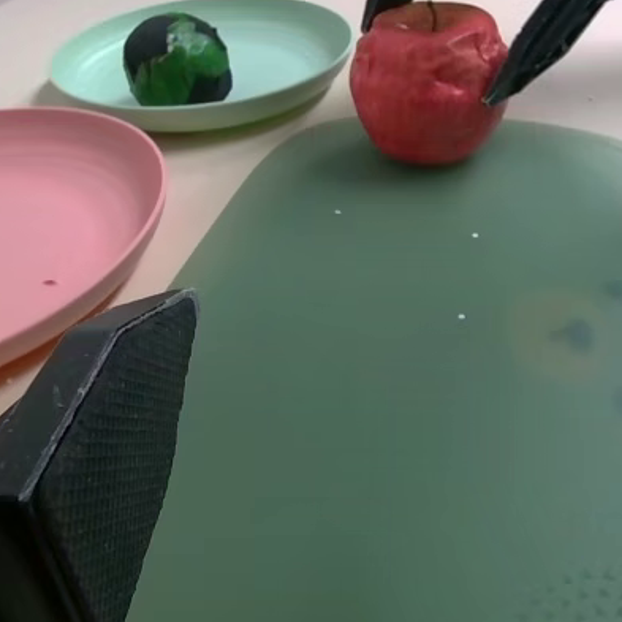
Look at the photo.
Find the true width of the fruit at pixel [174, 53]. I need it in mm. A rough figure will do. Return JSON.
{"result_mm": 56}
